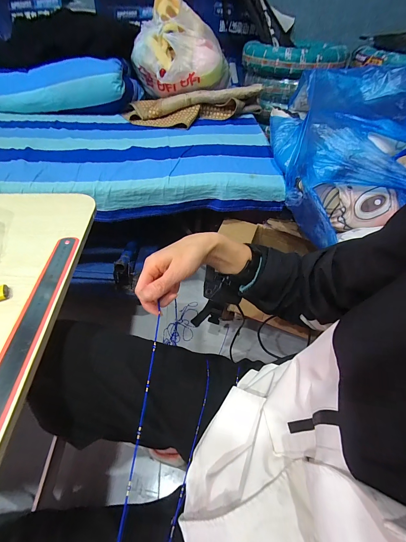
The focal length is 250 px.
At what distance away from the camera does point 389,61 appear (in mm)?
888

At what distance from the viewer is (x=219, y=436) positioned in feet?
1.205

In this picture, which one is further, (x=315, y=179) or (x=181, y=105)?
(x=181, y=105)

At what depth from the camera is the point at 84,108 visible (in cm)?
88.9

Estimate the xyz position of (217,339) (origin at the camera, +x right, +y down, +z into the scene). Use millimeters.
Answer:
(48, 233, 849)

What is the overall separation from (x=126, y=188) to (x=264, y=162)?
1.258 feet

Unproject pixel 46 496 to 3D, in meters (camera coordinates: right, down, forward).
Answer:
(-0.344, 0.493, 0.540)

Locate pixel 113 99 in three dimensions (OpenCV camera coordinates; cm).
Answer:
(-31.4, -60.3, 86.1)

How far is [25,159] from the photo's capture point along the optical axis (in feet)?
2.133

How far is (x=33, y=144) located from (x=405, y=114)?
99.7cm

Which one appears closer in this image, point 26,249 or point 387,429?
point 387,429

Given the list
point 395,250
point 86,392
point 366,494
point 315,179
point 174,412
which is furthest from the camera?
point 315,179

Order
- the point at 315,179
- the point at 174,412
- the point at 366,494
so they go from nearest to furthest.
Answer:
the point at 366,494
the point at 174,412
the point at 315,179

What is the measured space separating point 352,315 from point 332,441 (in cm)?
10.5

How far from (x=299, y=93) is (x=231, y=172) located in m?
0.355

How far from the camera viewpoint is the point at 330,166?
567 mm

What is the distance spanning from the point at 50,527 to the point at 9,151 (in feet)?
2.776

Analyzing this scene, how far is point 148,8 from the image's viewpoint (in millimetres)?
983

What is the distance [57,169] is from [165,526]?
2.538 feet

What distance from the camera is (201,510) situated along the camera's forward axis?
0.326 m

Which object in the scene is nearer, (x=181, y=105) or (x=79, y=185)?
(x=79, y=185)

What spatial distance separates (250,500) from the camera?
0.849ft

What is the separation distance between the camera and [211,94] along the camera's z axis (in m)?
0.853
